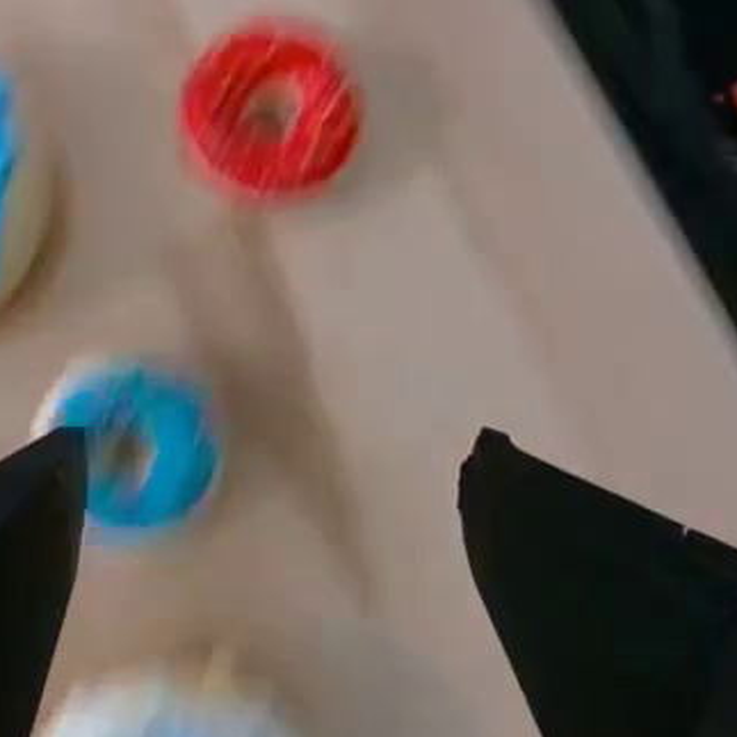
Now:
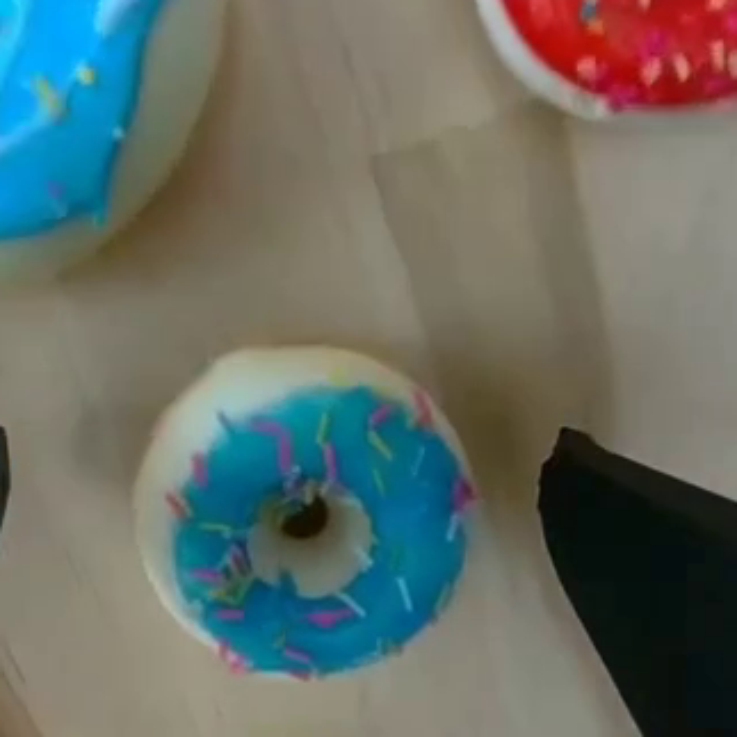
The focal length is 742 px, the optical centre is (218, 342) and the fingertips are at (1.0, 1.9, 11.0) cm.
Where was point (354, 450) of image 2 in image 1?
[141, 402]
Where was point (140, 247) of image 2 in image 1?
[18, 320]
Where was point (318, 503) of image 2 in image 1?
[127, 437]
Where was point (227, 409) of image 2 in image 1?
[62, 388]
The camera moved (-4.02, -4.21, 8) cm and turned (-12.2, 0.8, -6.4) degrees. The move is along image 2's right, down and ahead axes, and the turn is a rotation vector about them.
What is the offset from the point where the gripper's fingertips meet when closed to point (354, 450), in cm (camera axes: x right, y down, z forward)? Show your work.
Match in image 1: (141, 402)
Lens distortion: small
With the camera's turn undone = (141, 402) rotated by (12.2, -0.8, 6.4) degrees = (133, 234)
Disparity in x = 133 - 354 = -221 px
Pixels from centre = 133 - 218 = -85 px
Depth = (focal length * move right - pixels from centre * move ahead) / disparity = (742 * (-4.02) - (-85) * 8) / (-221) = (-2982.84 - (-680)) / (-221) = -2302.84 / (-221) = 10.4 cm
Right of the camera = (x - centre x) * depth / focal length = (354 - 218) * 10.4 / 742 = 1.9 cm
Down from the camera = (y - centre y) * depth / focal length = (450 - 342) * 10.4 / 742 = 1.5 cm
From the fingertips = (right, down, depth) - fingertips = (1.9, 1.5, 10.4) - (1.0, 1.9, 11.0) = (0.9, -0.4, -0.6) cm
Between the fingers? yes
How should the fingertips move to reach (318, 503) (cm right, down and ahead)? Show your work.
Match in image 1: (127, 437)
Lens distortion: small
With the camera's turn undone = (127, 437) rotated by (12.2, -0.8, 6.4) degrees = (116, 267)
Disparity in y = 267 - 503 = -236 px
Pixels from centre = 267 - 342 = -75 px
Depth = (focal length * move down - pixels from centre * move ahead) / disparity = (742 * (-4.21) - (-75) * 8) / (-236) = (-3123.82 - (-600)) / (-236) = -2523.82 / (-236) = 10.7 cm
Right of the camera = (x - centre x) * depth / focal length = (318 - 218) * 10.7 / 742 = 1.4 cm
Down from the camera = (y - centre y) * depth / focal length = (503 - 342) * 10.7 / 742 = 2.3 cm
From the fingertips = (right, down, depth) - fingertips = (1.4, 2.3, 10.7) - (1.0, 1.9, 11.0) = (0.4, 0.4, -0.3) cm
Between the fingers? yes
